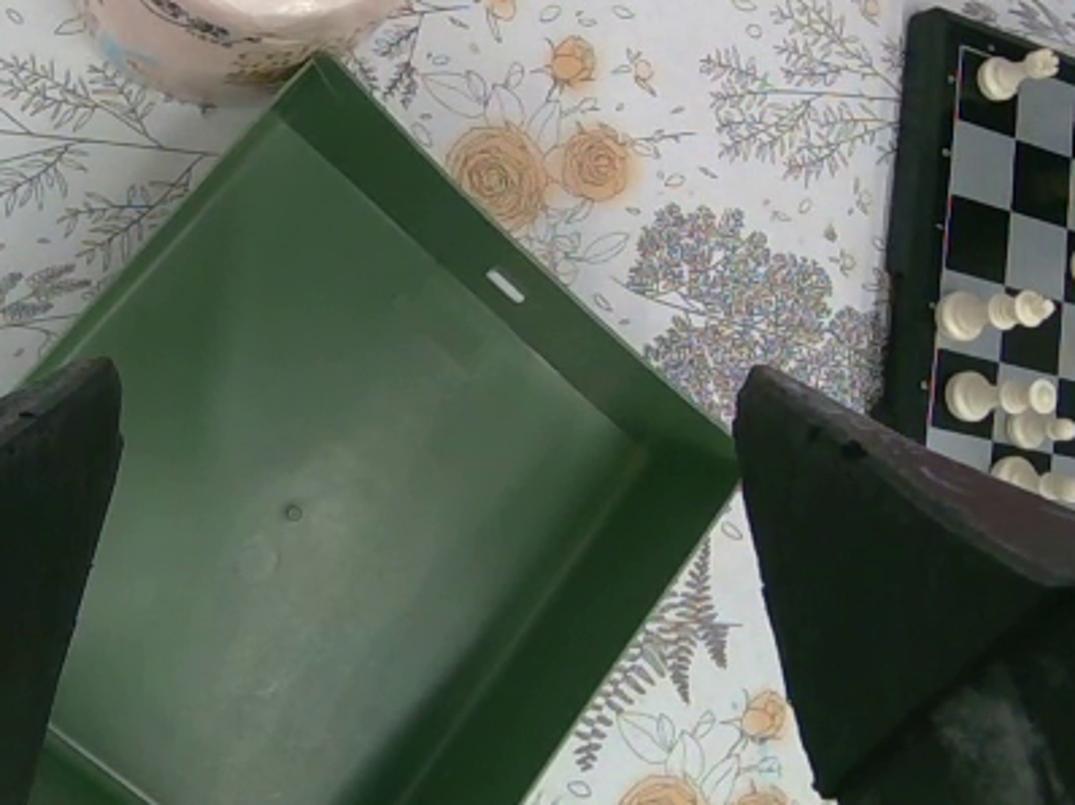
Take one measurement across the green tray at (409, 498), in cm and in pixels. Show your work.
Physical span ≈ 18.8 cm
Opposite edges: (67, 334), (544, 761)
Span in pixels = √((544 − 67)² + (761 − 334)²) = 640 px
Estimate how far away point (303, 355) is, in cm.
34.5
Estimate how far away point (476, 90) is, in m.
0.379
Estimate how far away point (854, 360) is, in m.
0.418
